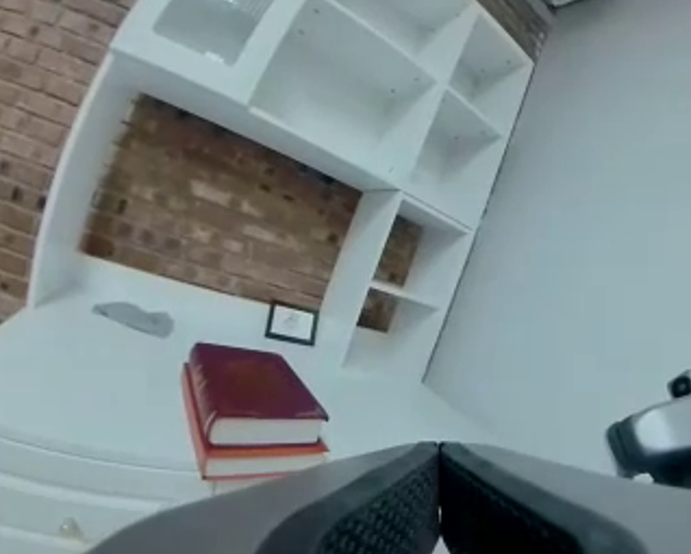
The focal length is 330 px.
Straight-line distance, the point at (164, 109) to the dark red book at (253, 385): 80 cm.
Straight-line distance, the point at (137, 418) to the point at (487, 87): 135 cm.
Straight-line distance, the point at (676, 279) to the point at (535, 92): 112 cm.
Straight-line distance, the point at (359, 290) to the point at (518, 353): 63 cm.
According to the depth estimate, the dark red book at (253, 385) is 47 cm from the camera.
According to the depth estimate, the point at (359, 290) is 87 cm from the camera.
